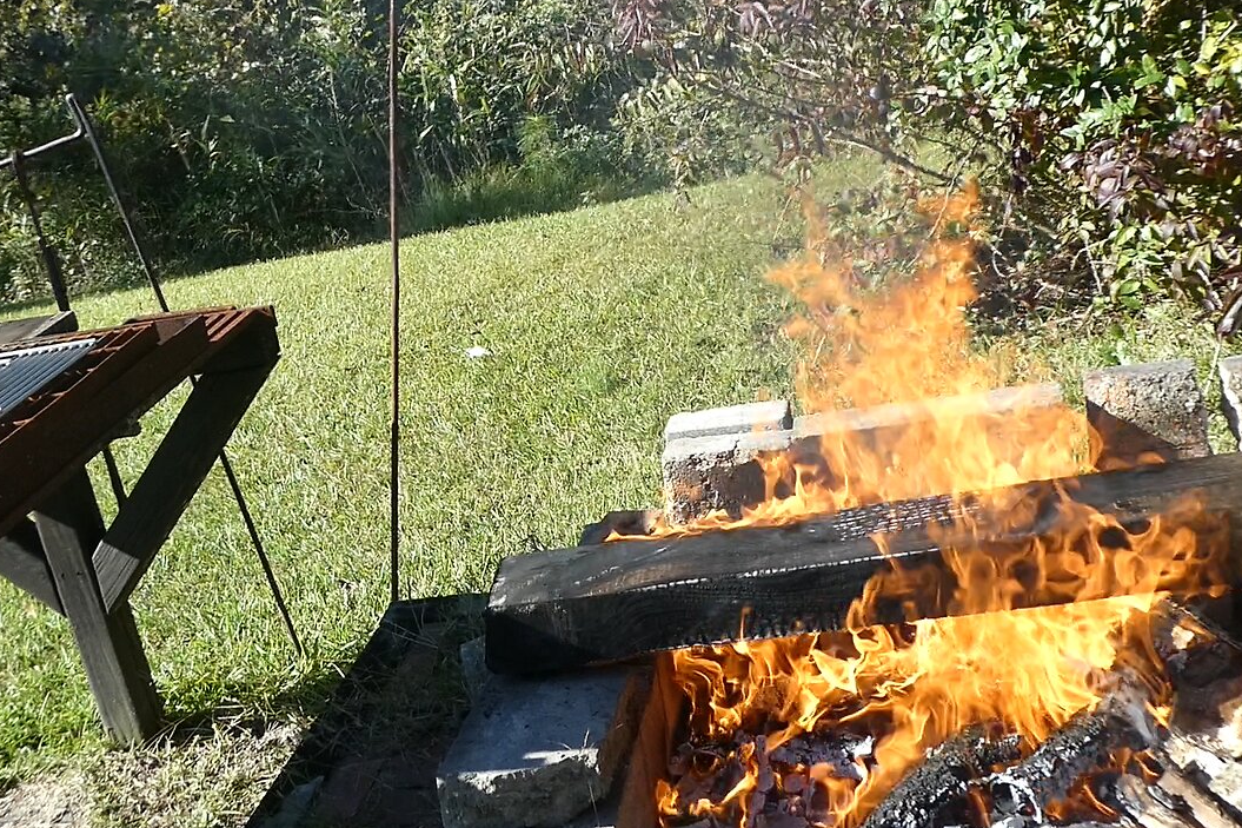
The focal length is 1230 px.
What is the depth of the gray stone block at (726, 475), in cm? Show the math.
Endpoints: (661, 458), (791, 446)
Physical size ≈ 29.6 cm
Size in pixels = √((791 - 661)² + (458 - 446)²) = 131 px
Distance = focal length · physical size / size in pixels = 1230 · 29.6 / 131 = 277.9 cm
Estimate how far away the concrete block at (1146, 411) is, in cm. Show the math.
Endpoints: (1086, 411), (1207, 411)
Physical size ≈ 25.4 cm
Size in pixels = 1207 - 1086 = 121 px
Distance = focal length · physical size / size in pixels = 1230 · 25.4 / 121 = 258.2 cm
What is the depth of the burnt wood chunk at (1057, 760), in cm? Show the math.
Endpoints: (995, 815), (1132, 719)
Physical size ≈ 30.2 cm
Size in pixels = √((1132 - 995)² + (815 - 719)²) = 167 px
Distance = focal length · physical size / size in pixels = 1230 · 30.2 / 167 = 222.4 cm
